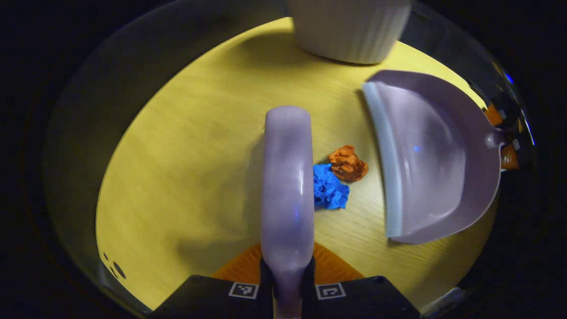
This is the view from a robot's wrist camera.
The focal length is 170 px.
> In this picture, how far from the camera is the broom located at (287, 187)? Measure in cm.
11.1 centimeters or so.
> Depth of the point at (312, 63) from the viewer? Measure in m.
0.213 meters from the camera.
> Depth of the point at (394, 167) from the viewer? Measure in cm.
Approximately 14.5 centimeters.
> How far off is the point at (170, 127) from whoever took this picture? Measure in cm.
18.3 centimeters, roughly.
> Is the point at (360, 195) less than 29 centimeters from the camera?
yes
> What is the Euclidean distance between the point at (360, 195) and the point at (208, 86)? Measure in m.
0.257 meters
